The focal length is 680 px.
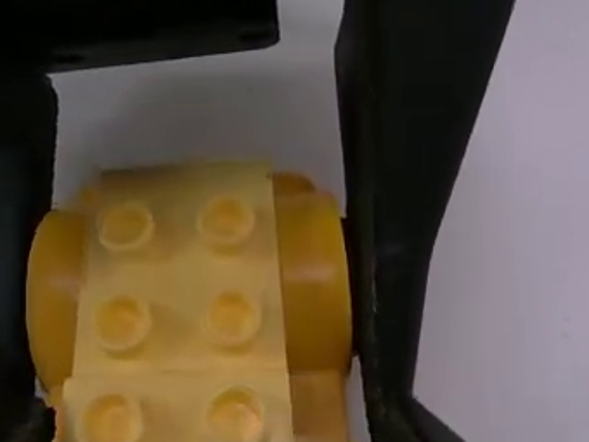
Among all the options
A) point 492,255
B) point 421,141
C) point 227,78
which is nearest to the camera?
point 421,141

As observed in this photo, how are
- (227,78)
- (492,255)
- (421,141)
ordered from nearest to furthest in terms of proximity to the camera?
(421,141) < (492,255) < (227,78)

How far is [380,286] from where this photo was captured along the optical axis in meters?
0.10

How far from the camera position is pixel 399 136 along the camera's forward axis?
91 millimetres

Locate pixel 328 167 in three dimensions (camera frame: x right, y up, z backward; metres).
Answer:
(0.008, 0.013, -0.168)

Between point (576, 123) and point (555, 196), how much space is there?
0.076 feet

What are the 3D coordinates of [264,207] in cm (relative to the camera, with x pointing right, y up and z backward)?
(-0.5, 0.2, -10.9)

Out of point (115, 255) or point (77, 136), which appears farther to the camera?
point (77, 136)

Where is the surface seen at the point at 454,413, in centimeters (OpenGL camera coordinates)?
(3.1, -3.7, -13.9)

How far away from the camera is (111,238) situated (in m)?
0.10

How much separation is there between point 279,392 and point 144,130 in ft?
0.31

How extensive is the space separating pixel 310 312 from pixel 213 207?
22 mm

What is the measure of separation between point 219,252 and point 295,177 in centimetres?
2.5

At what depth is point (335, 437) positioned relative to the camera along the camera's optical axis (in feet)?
0.35

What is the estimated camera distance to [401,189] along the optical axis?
95 millimetres

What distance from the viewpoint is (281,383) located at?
9.7cm

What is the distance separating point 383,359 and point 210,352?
0.03 metres

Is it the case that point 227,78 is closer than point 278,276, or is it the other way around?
point 278,276

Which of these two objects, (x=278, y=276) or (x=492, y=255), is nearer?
(x=278, y=276)

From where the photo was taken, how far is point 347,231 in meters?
0.12

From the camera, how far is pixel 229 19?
0.370 feet

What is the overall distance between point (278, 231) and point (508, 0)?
0.05 meters

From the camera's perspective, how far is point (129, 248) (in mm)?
104
